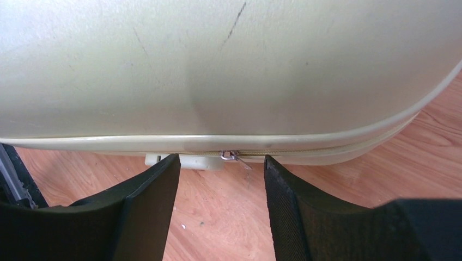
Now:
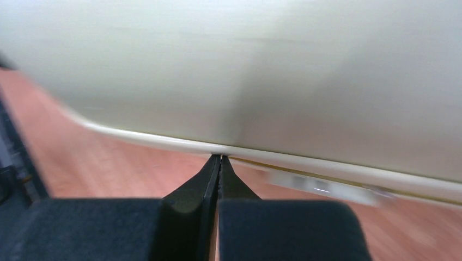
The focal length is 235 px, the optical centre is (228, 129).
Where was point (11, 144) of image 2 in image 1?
[21, 180]
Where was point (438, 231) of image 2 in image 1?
[362, 166]
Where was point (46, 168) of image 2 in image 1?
[46, 193]
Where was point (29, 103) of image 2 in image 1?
hidden
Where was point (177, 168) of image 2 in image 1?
[144, 166]
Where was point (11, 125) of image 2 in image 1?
[19, 165]
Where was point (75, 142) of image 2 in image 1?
[66, 166]
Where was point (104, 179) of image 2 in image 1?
[89, 190]
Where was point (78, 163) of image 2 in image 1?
[69, 182]
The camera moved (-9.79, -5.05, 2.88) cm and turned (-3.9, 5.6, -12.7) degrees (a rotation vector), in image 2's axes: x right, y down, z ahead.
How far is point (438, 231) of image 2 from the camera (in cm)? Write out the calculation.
In image 1: (362, 166)
Lens distortion: small
Without the rotation = (362, 166) rotated by (3.9, -5.6, 12.7) degrees = (323, 173)
Parallax in x = 323 − 438 = -115 px
Pixels from centre = 323 − 228 = 95 px
Depth = (focal length × move right − pixels from centre × move ahead) / parallax = (235 × (-9.79) − 95 × 2.88) / (-115) = (-2300.65 − 273.6) / (-115) = -2574.25 / (-115) = 22.4 cm
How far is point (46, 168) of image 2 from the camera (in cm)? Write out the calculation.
In image 1: (46, 193)
Lens distortion: small
Without the rotation = (46, 193) rotated by (3.9, -5.6, 12.7) degrees = (0, 134)
Parallax in x = 0 − 46 = -46 px
Pixels from centre = 0 − 228 = -228 px
Depth = (focal length × move right − pixels from centre × move ahead) / parallax = (235 × (-9.79) − (-228) × 2.88) / (-46) = (-2300.65 − (-656.64)) / (-46) = -1644.01 / (-46) = 35.7 cm
